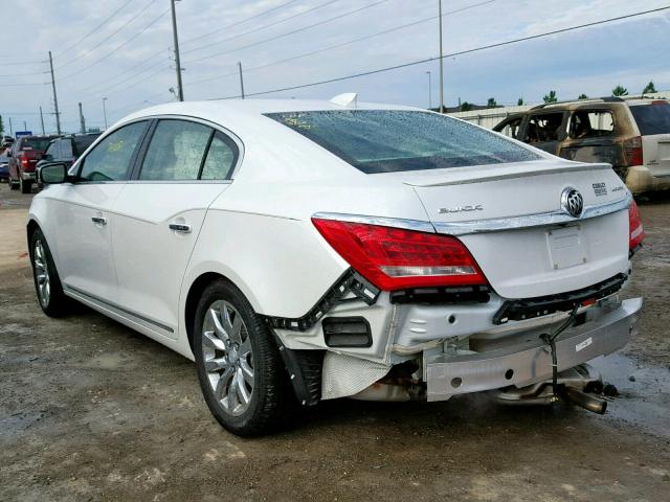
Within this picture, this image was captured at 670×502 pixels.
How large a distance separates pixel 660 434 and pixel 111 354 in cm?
341

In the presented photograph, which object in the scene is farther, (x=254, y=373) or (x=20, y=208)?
(x=20, y=208)

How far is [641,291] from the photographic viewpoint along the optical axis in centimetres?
607

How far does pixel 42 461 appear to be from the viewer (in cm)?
332

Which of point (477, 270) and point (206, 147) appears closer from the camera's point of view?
point (477, 270)

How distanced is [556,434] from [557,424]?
0.13 metres

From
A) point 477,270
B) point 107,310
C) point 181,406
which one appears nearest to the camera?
point 477,270

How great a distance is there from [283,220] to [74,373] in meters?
2.25

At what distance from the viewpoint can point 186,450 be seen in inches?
134

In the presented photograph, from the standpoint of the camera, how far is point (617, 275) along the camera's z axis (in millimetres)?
3322

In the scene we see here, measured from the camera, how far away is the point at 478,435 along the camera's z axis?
344 cm

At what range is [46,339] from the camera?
5.36 metres

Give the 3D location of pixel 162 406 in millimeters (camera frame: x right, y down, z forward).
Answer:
(-932, 841, 3969)

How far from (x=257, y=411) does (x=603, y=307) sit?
1.66m

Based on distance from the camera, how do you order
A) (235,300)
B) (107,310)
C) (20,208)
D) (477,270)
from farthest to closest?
(20,208), (107,310), (235,300), (477,270)

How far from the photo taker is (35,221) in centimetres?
588

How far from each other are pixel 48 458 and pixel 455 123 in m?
2.78

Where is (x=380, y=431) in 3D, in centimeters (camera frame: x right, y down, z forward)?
(22, 87, 353)

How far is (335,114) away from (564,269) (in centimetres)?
153

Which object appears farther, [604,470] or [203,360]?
[203,360]

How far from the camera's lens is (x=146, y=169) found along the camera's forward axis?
14.2 feet

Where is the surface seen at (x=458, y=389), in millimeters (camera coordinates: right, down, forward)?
(478, 539, 2848)

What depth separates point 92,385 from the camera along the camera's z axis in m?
4.35
